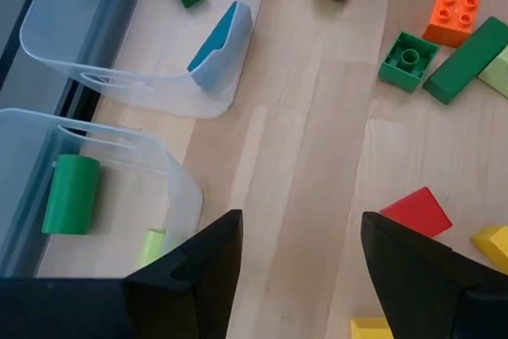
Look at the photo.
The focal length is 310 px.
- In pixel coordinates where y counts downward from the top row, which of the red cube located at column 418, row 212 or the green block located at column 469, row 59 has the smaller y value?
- The green block
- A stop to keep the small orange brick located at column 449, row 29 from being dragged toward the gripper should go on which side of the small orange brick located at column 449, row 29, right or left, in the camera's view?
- Left
